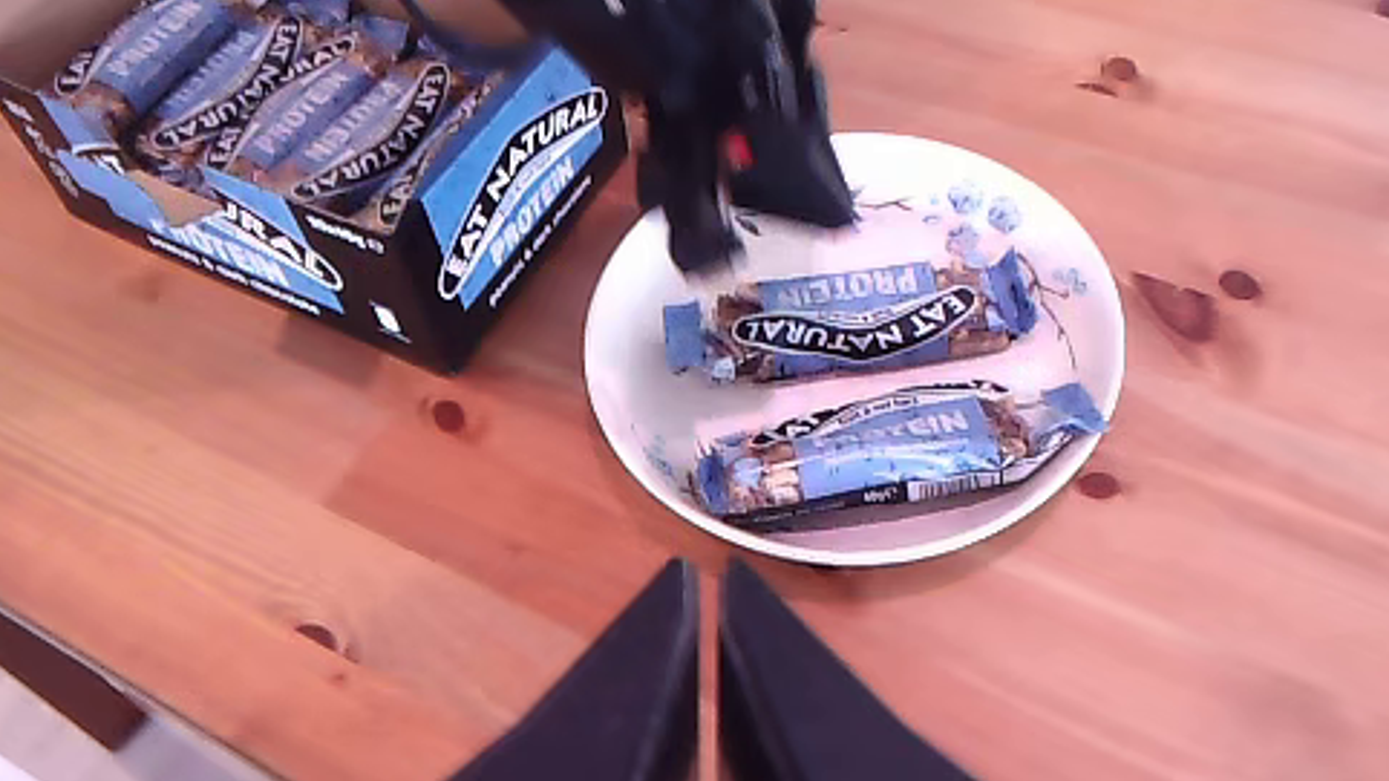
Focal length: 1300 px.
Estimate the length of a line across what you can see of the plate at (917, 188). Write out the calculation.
True size ≈ 19.1 cm
Edge pixels: (619, 457), (1101, 258)
Size in the image = √((1101 - 619)² + (457 - 258)²) = 521 px
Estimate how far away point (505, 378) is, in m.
0.524
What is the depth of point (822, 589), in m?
0.451
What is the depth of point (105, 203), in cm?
57.5
